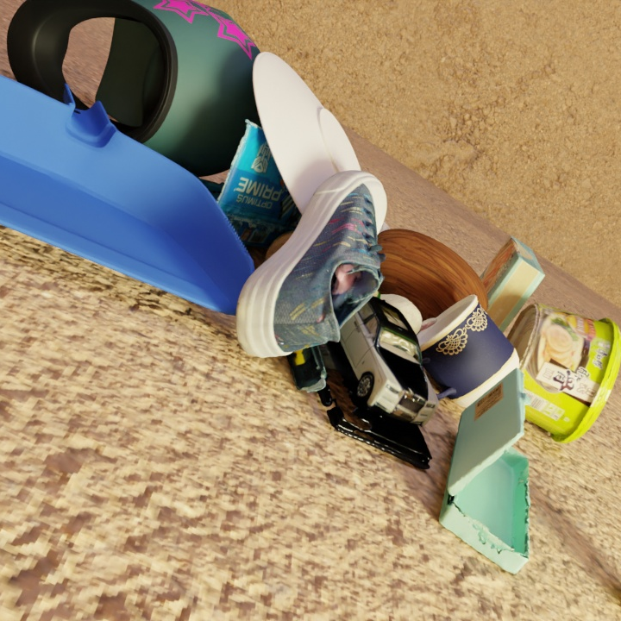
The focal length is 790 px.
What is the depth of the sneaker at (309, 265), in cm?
63.4
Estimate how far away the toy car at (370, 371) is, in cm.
64.4
